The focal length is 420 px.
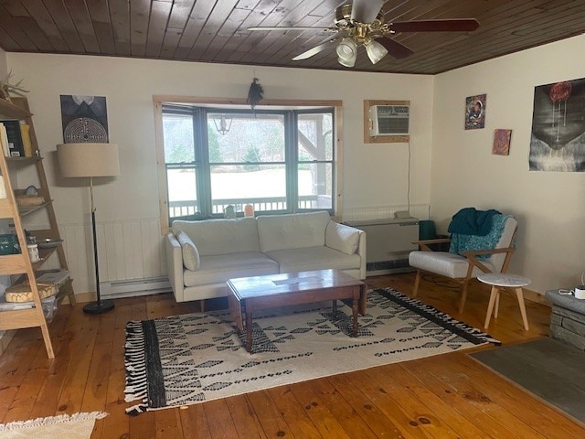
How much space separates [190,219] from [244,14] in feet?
7.84

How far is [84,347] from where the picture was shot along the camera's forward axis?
3.19 m

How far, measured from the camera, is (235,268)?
3803 mm

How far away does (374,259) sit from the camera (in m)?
4.95

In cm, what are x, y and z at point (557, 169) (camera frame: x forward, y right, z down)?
(378, 236, -44)

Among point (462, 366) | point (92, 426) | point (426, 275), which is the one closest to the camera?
point (92, 426)

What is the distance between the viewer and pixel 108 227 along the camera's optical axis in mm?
4273

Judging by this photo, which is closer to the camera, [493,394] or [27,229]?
[493,394]

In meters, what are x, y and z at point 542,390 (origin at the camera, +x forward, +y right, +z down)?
(2.51, 1.48, 1.01)

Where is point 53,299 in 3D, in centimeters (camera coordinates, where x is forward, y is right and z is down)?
(331, -187, 63)

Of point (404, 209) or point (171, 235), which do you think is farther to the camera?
point (404, 209)

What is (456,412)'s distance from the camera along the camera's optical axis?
2.32 meters

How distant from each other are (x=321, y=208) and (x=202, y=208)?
1437 millimetres

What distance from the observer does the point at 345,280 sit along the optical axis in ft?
10.9

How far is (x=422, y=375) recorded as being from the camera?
272 centimetres

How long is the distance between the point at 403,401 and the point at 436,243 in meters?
2.59

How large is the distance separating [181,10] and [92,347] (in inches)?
98.9

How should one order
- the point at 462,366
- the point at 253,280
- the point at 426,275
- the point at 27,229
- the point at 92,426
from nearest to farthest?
the point at 92,426 → the point at 462,366 → the point at 253,280 → the point at 27,229 → the point at 426,275

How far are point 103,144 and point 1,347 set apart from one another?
1.79 metres

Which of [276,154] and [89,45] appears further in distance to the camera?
[276,154]

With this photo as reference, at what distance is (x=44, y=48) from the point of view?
3.77 metres

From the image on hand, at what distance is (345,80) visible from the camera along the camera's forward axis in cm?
491

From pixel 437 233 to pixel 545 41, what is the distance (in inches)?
94.8
